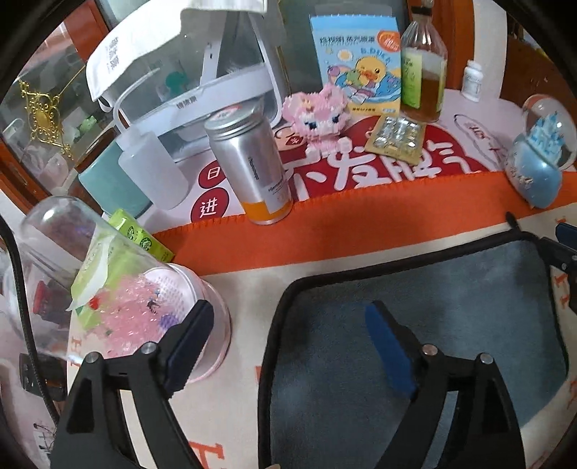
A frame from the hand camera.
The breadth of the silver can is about 1.9 inches.
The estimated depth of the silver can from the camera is 6.1 inches.
